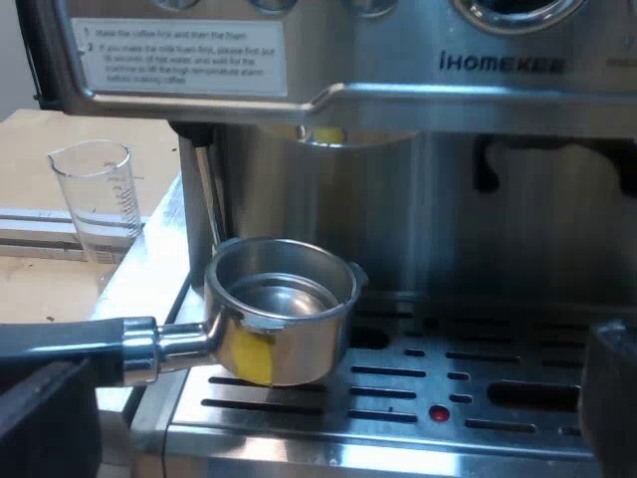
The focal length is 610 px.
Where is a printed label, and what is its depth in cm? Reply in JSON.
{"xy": [179, 58], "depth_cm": 20.3}
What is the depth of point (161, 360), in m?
0.246
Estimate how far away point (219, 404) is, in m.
0.329
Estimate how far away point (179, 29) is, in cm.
19.7
